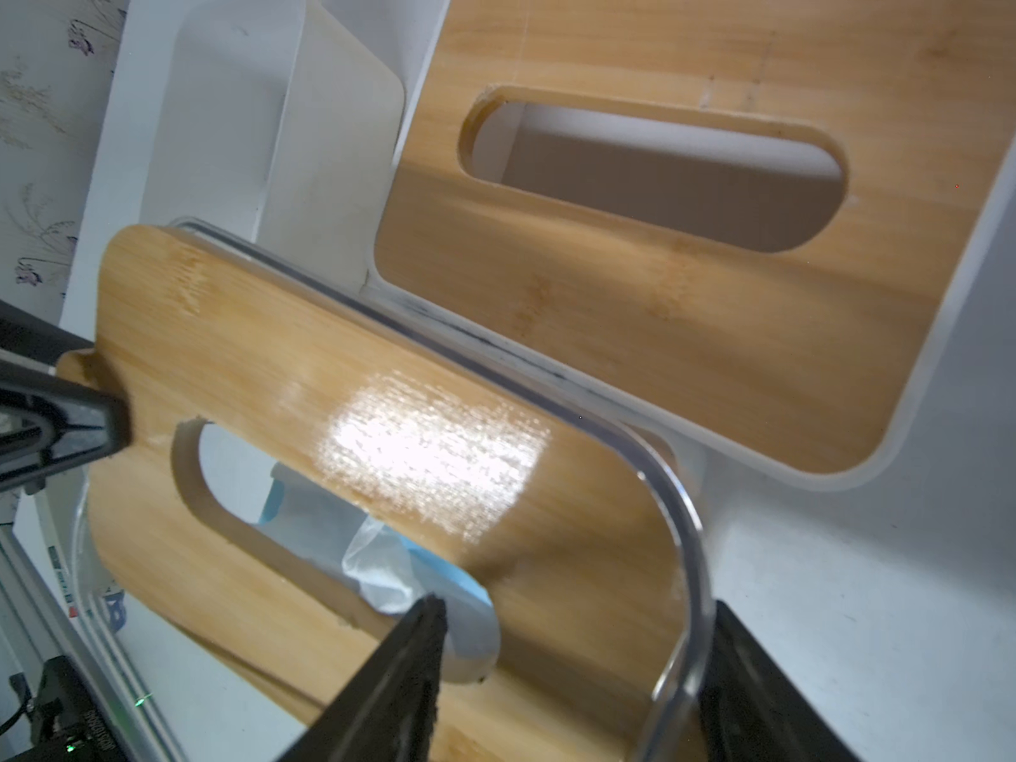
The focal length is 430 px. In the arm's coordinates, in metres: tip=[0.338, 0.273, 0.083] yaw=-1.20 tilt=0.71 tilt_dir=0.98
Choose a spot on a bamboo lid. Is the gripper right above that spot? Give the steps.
Bamboo lid: at (408, 422)
Where the gripper would land: (561, 622)
Offset right in the picture ≈ -0.030 m
Offset up in the picture ≈ 0.042 m
Picture right, in the arm's axes = (cos(yaw), sin(yaw)) = (cos(-1.20), sin(-1.20)) = (0.362, -0.932)
Picture up, in the arm's axes = (-sin(yaw), cos(yaw)) = (0.932, 0.362)
Move = offset right × picture right + offset up × picture up = -0.030 × (0.362, -0.932) + 0.042 × (0.932, 0.362) = (0.028, 0.043) m
Target = tip + move = (0.338, 0.273) + (0.028, 0.043) = (0.366, 0.316) m
Length of the move = √(0.028² + 0.043²) = 0.051 m
Lined up (within 0.02 m)? 0.051 ≥ 0.02, so no
